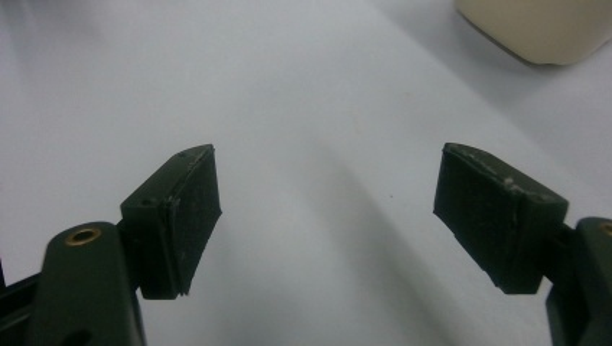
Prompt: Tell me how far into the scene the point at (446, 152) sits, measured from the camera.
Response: 9.6 centimeters

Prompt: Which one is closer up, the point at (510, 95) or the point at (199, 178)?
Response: the point at (199, 178)

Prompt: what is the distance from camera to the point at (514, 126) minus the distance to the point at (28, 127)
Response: -5.5 centimeters

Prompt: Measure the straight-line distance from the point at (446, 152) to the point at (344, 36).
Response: 12.5 centimeters

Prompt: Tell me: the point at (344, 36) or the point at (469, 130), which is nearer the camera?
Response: the point at (469, 130)

